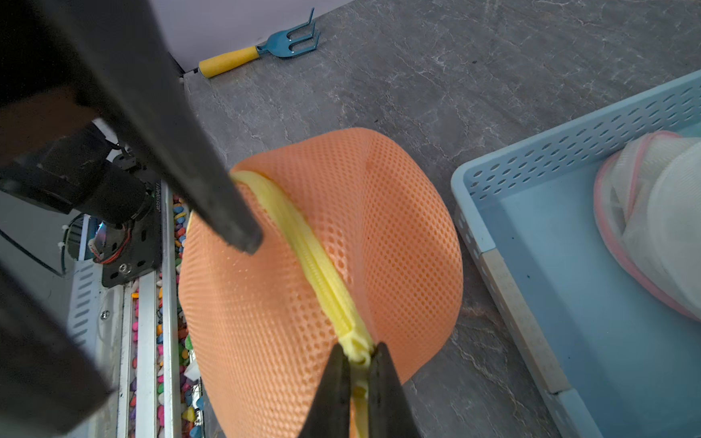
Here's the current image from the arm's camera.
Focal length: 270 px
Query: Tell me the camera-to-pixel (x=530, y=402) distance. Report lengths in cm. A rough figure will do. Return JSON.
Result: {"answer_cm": 22}
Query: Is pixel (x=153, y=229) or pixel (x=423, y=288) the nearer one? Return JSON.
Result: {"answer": "pixel (x=423, y=288)"}
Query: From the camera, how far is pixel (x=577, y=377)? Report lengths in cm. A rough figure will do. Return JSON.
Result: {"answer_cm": 21}
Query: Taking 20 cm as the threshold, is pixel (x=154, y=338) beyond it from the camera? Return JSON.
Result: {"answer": true}
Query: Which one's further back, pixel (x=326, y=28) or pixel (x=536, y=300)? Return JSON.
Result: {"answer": "pixel (x=326, y=28)"}
